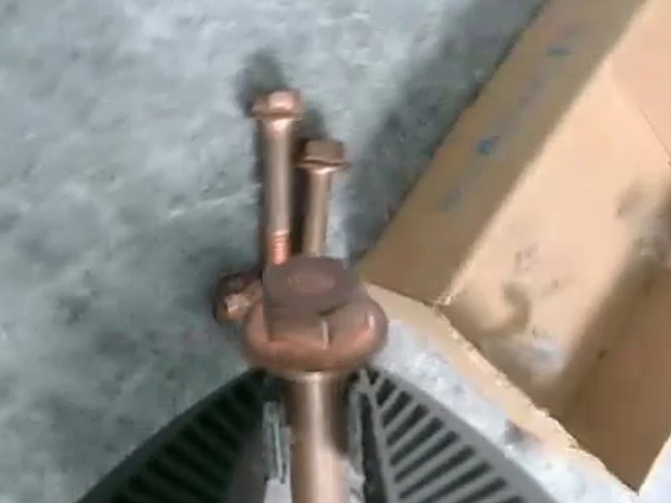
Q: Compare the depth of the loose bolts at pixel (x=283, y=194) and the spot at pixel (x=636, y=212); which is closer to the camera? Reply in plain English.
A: The loose bolts at pixel (x=283, y=194) sits closer.
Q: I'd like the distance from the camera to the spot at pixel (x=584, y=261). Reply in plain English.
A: That's 14 in.
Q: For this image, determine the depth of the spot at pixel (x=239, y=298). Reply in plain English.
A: It's roughly 10 in from the lens.
